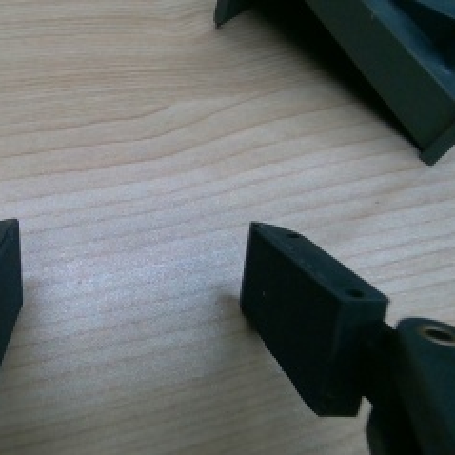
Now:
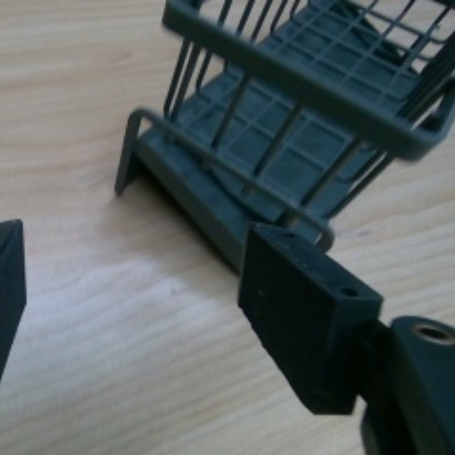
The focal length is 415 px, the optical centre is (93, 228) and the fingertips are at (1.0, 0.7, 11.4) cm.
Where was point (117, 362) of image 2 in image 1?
[204, 206]
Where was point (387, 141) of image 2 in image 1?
out of view
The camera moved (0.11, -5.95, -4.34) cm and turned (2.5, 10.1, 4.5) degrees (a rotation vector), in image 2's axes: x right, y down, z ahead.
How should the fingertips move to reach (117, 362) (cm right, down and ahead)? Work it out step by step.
In image 1: (204, 206)
Lens distortion: small
Corrected for the turn = (204, 206) rotated by (-2.5, -10.1, -4.5) degrees = (127, 219)
Parallax in y = 219 - 362 = -143 px
Pixels from centre = 219 - 228 = -9 px
Depth = (focal length × move down - pixels from centre × move ahead) / parallax = (415 × (-5.95) - (-9) × (-4.34)) / (-143) = (-2469.25 - 39.06) / (-143) = -2508.31 / (-143) = 17.5 cm
Right of the camera = (x - centre x) × depth / focal length = (117 - 93) × 17.5 / 415 = 1.0 cm
Down from the camera = (y - centre y) × depth / focal length = (362 - 228) × 17.5 / 415 = 5.7 cm
From the fingertips = (right, down, depth) - fingertips = (1.0, 5.7, 17.5) - (1.0, 0.7, 11.4) = (0.0, 5.0, 6.1) cm
Between the fingers? no
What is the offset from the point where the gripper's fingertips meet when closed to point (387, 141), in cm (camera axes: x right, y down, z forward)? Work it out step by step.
In image 1: out of view, so can't triangulate
Estimated depth ≈ 12.3 cm
Right of the camera = (x - centre x) × depth / focal length = (387 - 93) × 12.3 / 415 = 8.7 cm
Down from the camera = (y - centre y) × depth / focal length = (141 - 228) × 12.3 / 415 = -2.6 cm
From the fingertips = (right, down, depth) - fingertips = (8.7, -2.6, 12.3) - (1.0, 0.7, 11.4) = (7.7, -3.3, 0.9) cm
Between the fingers? no
